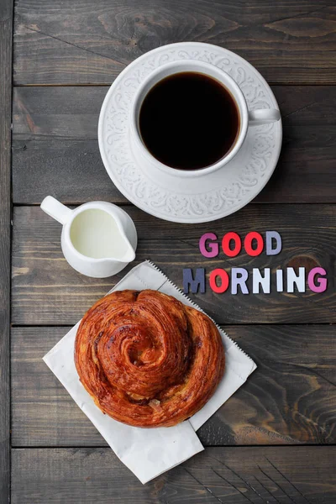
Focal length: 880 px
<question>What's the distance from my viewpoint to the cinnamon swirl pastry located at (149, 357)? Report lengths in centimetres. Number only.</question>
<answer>72.4</answer>
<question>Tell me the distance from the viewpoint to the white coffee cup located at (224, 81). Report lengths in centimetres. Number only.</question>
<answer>67.8</answer>
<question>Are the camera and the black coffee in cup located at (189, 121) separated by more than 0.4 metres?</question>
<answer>yes</answer>
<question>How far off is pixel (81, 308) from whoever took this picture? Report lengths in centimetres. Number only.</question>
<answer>77.6</answer>
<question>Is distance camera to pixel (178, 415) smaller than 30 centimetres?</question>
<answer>no</answer>
